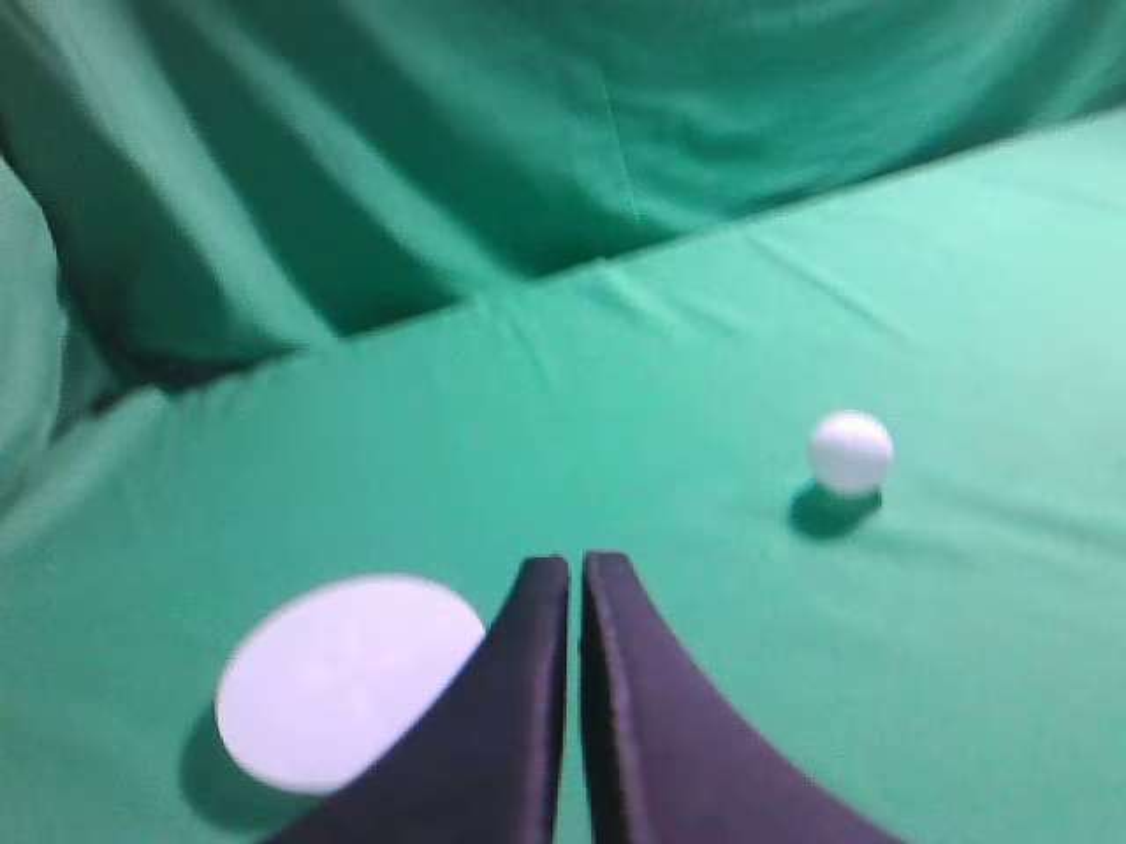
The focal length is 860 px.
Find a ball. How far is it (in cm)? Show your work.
Location: (850, 443)
Opposite edges: (851, 410), (851, 496)
Apparent size = 496 − 410 = 86 px
Actual size ≈ 3.9 cm
Distance from the camera = focal length × actual size ÷ apparent size = 860 × 3.9 ÷ 86 = 39.0 cm
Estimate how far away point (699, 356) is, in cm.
53.7
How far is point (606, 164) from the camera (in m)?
0.648
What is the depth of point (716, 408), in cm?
48.6
